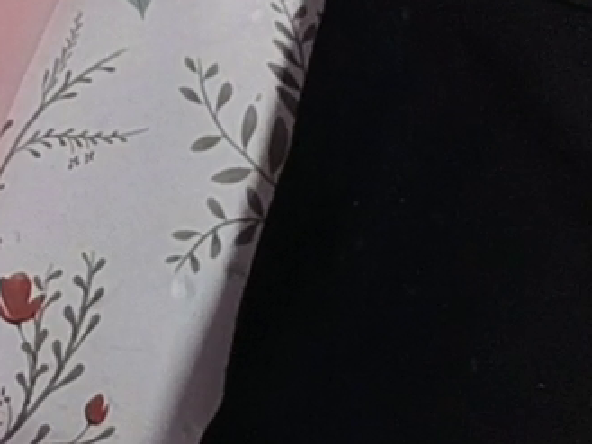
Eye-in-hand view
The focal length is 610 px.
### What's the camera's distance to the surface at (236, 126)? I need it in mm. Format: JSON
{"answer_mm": 139}

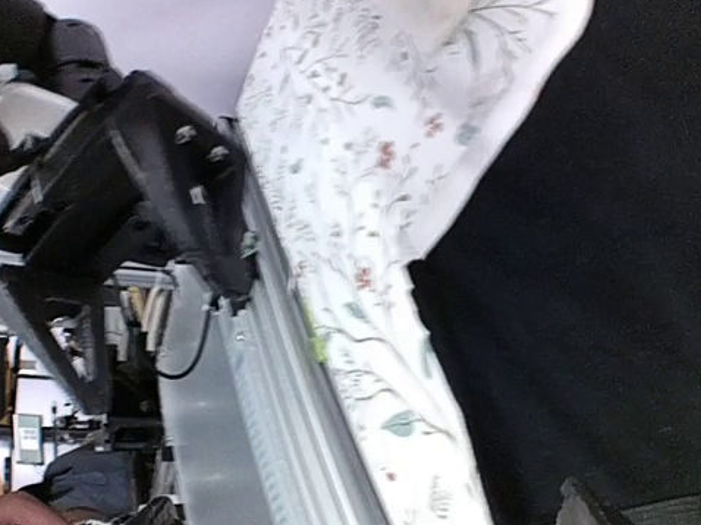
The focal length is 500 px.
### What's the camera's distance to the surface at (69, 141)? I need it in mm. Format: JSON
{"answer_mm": 172}

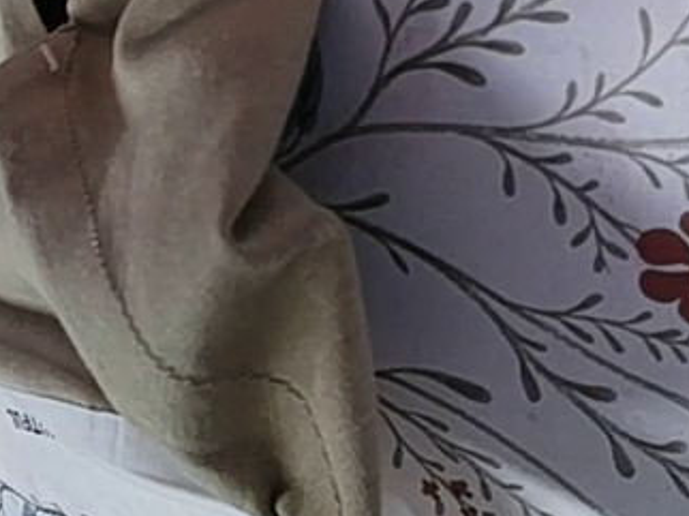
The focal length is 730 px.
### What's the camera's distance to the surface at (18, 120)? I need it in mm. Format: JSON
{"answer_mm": 118}

